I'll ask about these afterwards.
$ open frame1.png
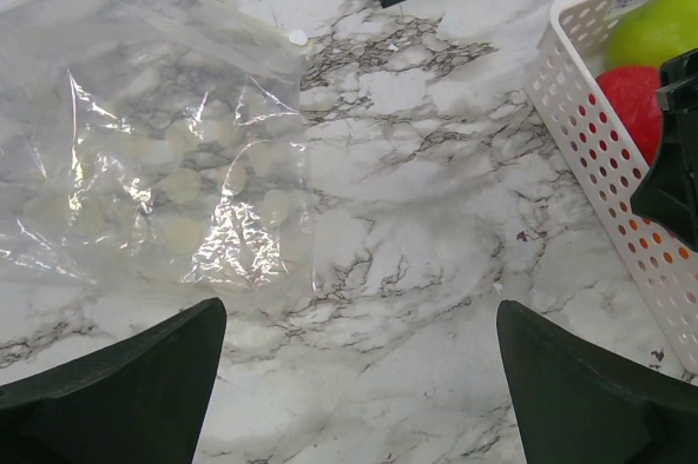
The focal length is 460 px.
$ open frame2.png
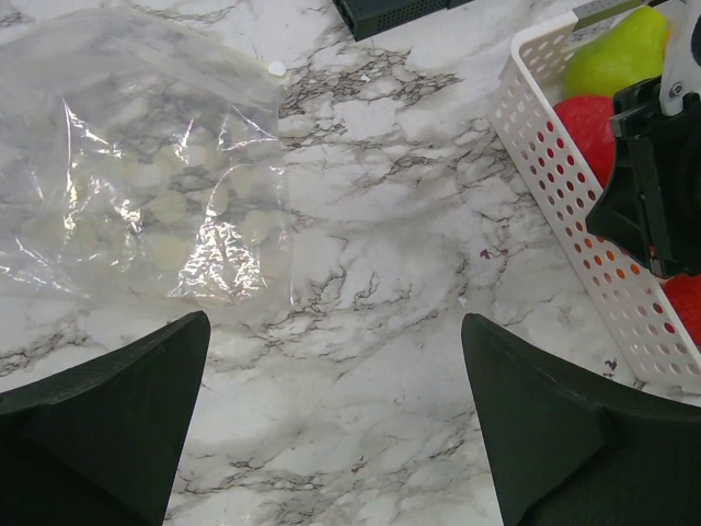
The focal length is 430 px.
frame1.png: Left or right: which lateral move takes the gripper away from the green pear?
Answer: left
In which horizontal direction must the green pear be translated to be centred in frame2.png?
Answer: left
